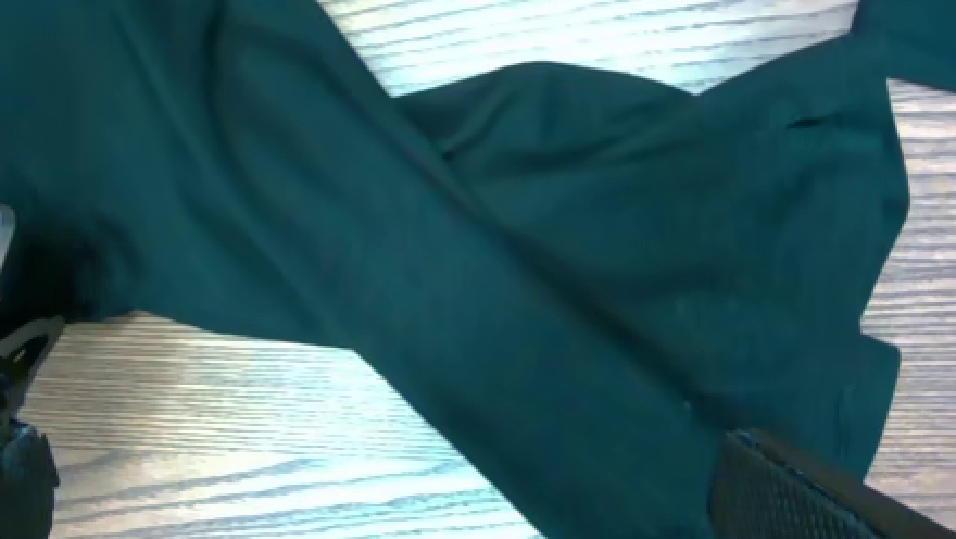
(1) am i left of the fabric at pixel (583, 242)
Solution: yes
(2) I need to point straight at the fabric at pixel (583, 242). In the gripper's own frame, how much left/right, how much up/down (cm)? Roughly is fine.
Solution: right: 10cm, then down: 9cm
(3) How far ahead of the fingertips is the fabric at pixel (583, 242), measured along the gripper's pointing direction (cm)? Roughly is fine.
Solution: 23cm
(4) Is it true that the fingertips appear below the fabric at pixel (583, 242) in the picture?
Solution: yes
